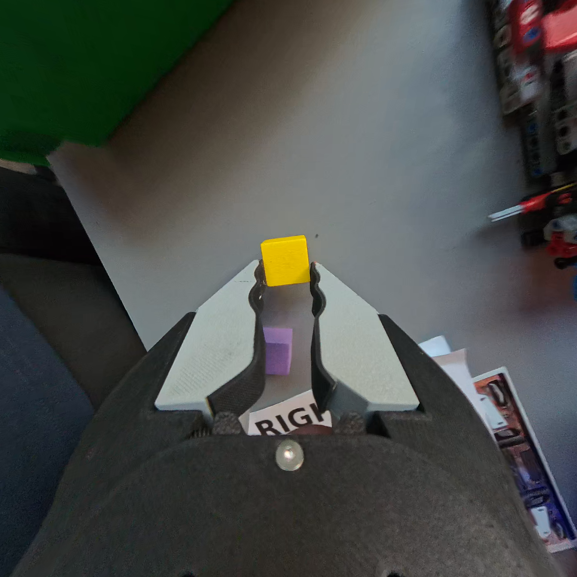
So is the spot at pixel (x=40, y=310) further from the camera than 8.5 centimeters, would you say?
Yes
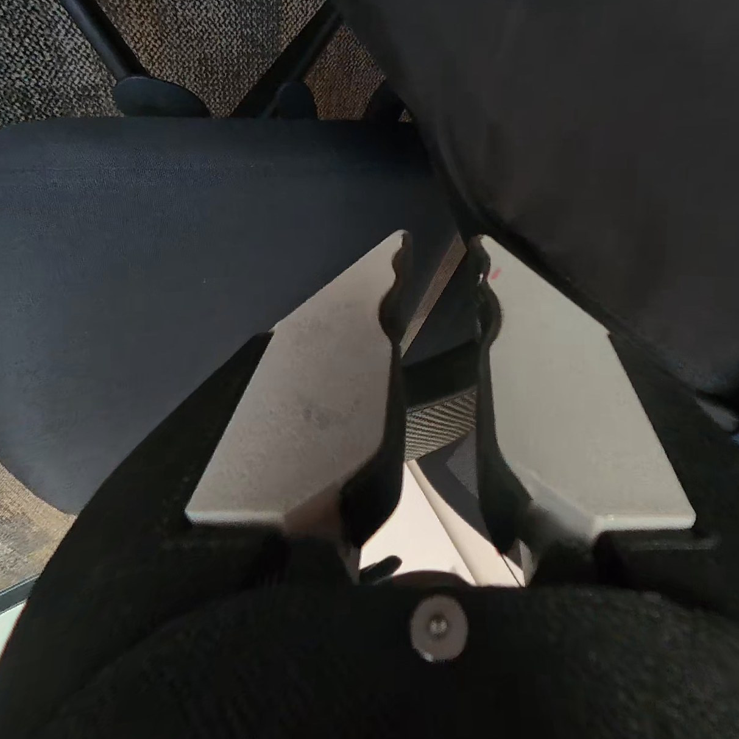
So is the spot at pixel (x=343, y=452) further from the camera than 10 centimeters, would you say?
No
